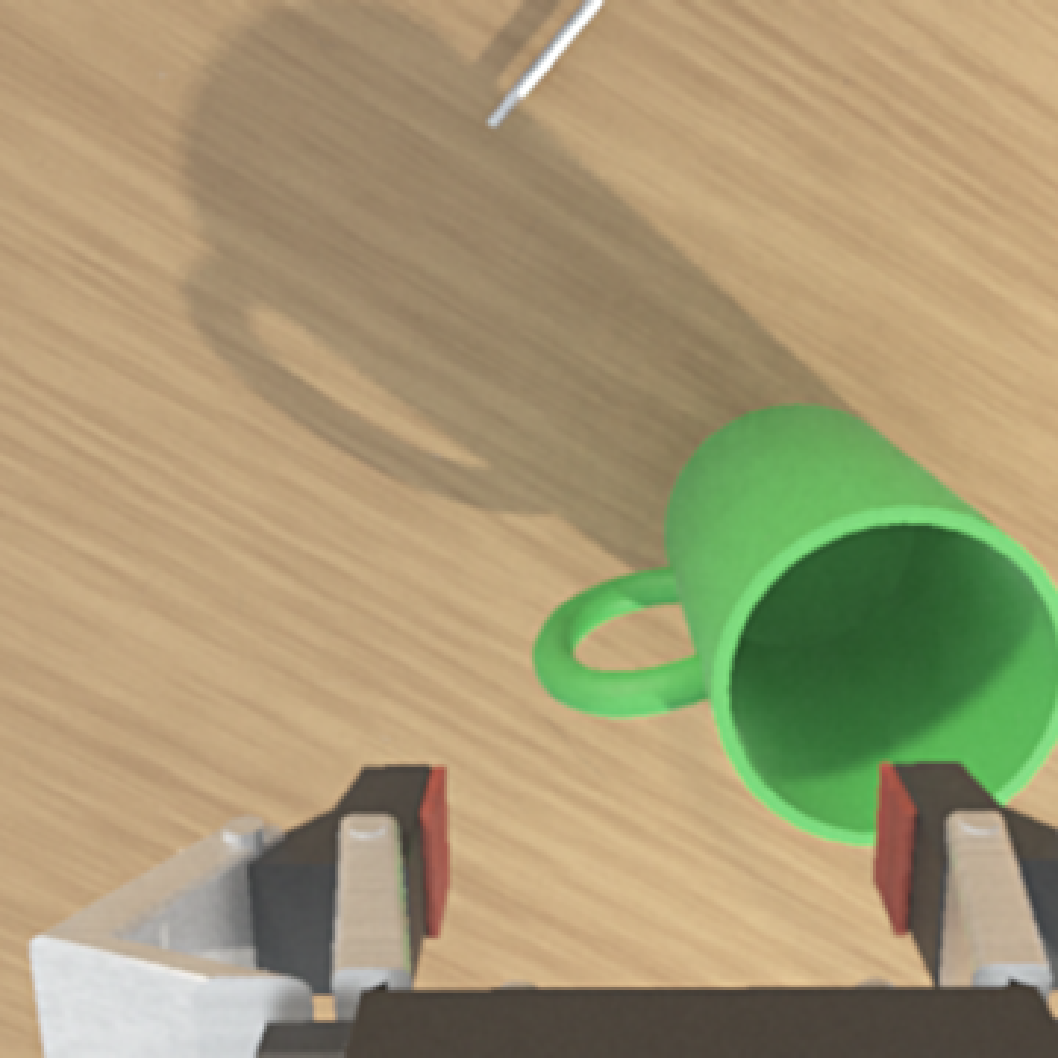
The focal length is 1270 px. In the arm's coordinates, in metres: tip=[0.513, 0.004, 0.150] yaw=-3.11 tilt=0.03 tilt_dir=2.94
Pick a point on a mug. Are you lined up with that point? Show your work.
Mug: pixel (836, 621)
Spot straight below the gripper: (607, 506)
Gap right in the image ~ 0.063 m
Gap up in the image ~ -0.033 m
Image right, in the arm's axes = (cos(yaw), sin(yaw)) = (cos(-3.11), sin(-3.11)) = (-1.000, -0.032)
Image up, in the arm's axes = (-sin(yaw), cos(yaw)) = (0.032, -1.000)
Move = gap right * image right + gap up * image up = 0.063 * (-1.000, -0.032) + (-0.033) * (0.032, -1.000) = (-0.064, 0.031) m
New position = tip + move = (0.513, 0.004) + (-0.064, 0.031) = (0.449, 0.035) m
Distance to move = sqrt((-0.064)**2 + 0.031**2) = 0.071 m
Lined up (within 0.02 m)? 0.071 >= 0.02, so no
